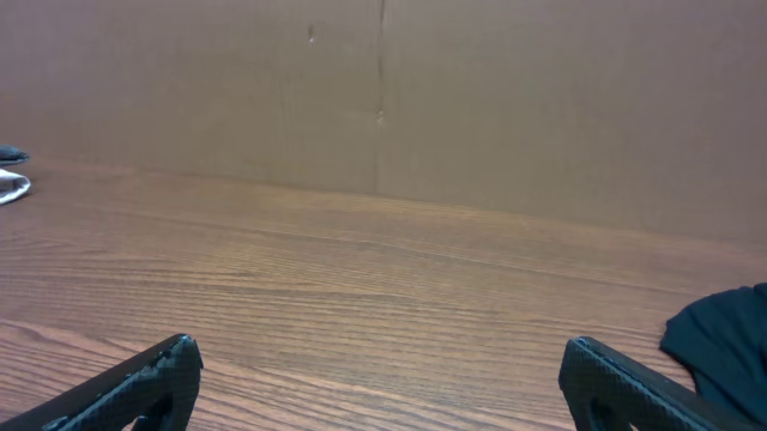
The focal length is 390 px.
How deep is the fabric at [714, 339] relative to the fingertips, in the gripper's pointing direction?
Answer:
Close to 21.2 cm.
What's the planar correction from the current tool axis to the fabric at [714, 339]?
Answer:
Shift 31.5 cm to the right and 18.8 cm down.
